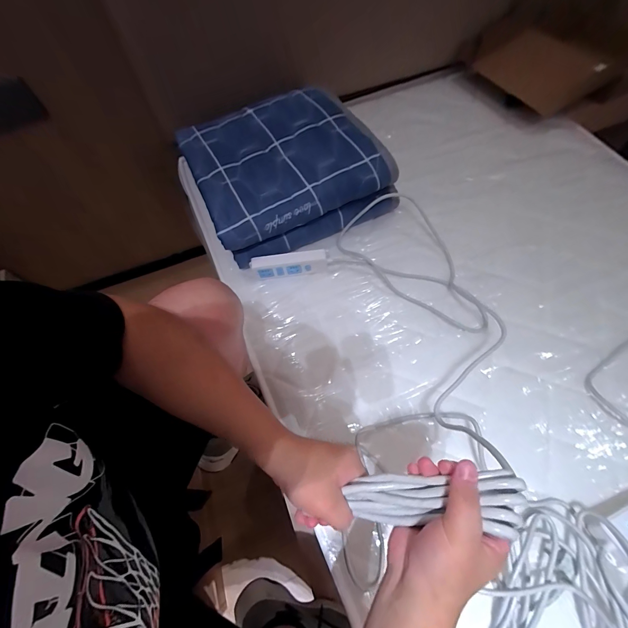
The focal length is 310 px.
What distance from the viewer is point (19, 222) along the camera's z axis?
0.993 m

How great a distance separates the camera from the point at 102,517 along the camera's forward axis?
268 mm

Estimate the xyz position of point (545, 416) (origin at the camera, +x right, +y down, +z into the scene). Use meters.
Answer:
(0.417, 0.185, 0.555)

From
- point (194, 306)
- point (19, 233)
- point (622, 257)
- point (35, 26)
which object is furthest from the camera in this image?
point (19, 233)

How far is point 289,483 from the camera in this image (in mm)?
298

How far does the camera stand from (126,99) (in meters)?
0.697

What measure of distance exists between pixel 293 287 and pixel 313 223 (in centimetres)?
15.4

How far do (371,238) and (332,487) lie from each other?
0.590 m

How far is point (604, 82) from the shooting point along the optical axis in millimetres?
801

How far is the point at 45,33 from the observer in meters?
0.511

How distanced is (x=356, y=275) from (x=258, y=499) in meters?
0.753

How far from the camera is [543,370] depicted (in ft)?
1.943

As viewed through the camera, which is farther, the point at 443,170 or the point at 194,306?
the point at 443,170

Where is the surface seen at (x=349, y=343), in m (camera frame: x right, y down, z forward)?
(0.074, 0.061, 0.644)

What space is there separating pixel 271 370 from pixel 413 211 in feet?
1.689

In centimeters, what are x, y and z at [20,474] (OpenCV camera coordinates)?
(-19.3, 10.6, 20.3)

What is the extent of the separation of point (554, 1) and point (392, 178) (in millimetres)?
804

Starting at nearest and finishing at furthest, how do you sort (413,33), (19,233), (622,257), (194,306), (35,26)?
(194,306), (35,26), (622,257), (413,33), (19,233)

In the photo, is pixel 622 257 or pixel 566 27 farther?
pixel 566 27

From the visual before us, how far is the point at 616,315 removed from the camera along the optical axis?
0.636 metres

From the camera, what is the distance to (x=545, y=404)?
0.562 metres

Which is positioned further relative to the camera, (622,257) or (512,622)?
(622,257)

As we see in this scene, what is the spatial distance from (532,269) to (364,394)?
1.560ft
